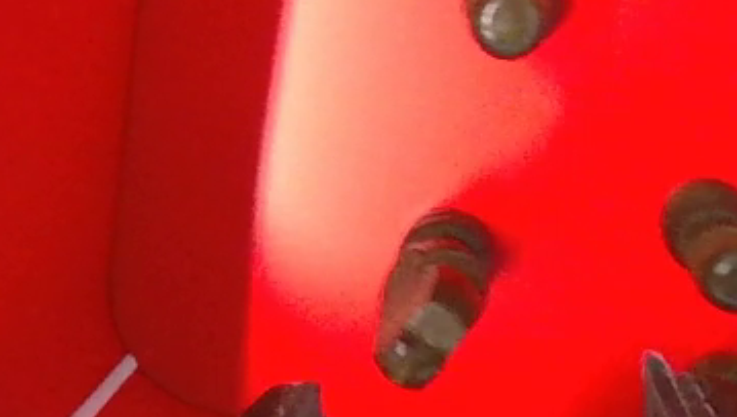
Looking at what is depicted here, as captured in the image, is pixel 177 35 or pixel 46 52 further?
pixel 177 35

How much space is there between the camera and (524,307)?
0.511ft

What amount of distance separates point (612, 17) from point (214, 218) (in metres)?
0.077

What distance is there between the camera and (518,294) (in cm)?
15.5

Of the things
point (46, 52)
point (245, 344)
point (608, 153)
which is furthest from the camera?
point (245, 344)

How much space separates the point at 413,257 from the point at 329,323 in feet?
0.090

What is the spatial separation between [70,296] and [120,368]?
24 mm

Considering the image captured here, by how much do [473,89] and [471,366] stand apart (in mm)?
51

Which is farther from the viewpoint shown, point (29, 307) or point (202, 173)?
point (202, 173)

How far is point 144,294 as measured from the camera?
0.168 meters

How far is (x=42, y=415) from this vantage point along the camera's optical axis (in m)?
0.145

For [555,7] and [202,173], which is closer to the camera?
[555,7]

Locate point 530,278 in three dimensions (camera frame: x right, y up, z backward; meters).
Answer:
(0.029, -0.012, -0.154)

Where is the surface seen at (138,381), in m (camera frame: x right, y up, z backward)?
(-0.041, -0.031, -0.172)

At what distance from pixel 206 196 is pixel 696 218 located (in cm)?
8.4

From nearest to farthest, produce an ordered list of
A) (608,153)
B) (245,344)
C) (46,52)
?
(46,52)
(608,153)
(245,344)

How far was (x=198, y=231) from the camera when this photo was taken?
162 mm

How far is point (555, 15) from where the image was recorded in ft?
0.441

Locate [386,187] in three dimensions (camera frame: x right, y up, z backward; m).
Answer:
(0.004, 0.004, -0.153)

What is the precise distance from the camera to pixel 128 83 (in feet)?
0.505

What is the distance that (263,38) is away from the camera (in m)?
0.148

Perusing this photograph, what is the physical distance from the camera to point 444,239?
147 mm
